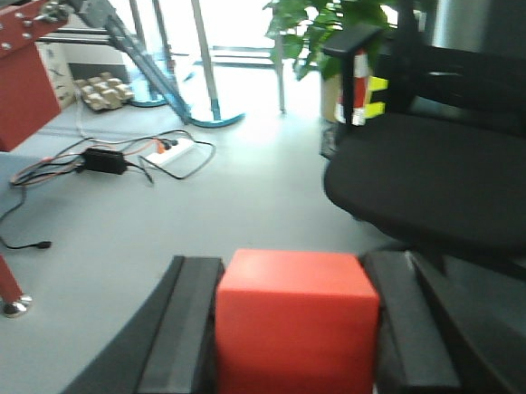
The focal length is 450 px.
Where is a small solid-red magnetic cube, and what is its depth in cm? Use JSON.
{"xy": [296, 312], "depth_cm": 8.7}
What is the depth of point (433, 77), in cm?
129.0
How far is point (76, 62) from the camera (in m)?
2.717
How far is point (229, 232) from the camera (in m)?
1.520
